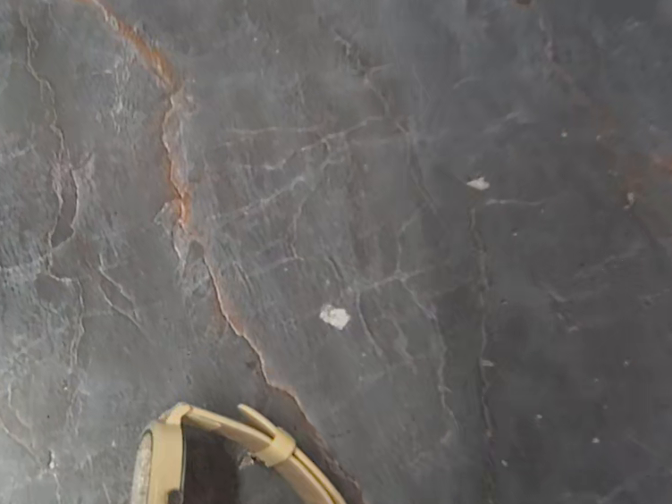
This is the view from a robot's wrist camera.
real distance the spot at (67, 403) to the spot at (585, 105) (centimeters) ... 18
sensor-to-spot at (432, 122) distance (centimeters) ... 21
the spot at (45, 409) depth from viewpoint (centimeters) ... 15
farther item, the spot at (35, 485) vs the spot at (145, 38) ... spot at (145, 38)
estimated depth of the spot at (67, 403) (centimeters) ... 16
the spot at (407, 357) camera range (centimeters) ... 18
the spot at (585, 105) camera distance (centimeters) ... 22
